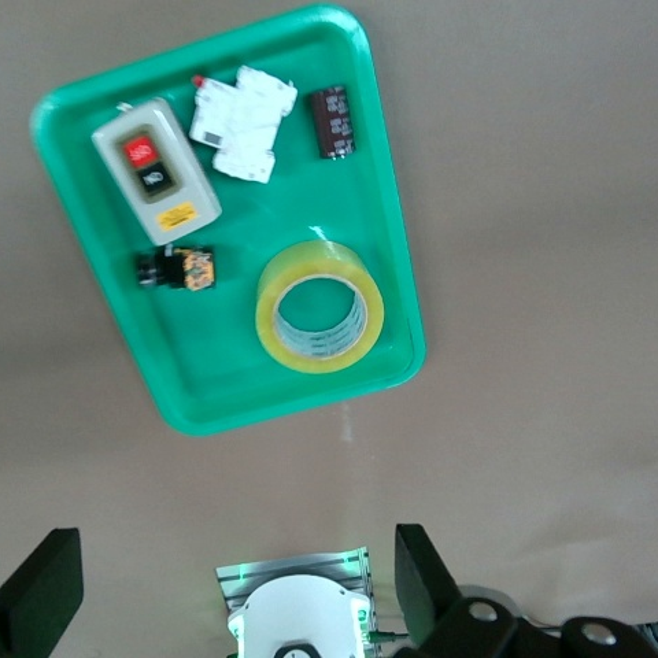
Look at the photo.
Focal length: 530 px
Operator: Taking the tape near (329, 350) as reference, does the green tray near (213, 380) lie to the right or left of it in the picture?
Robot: Left
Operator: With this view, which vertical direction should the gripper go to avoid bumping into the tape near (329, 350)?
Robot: Down
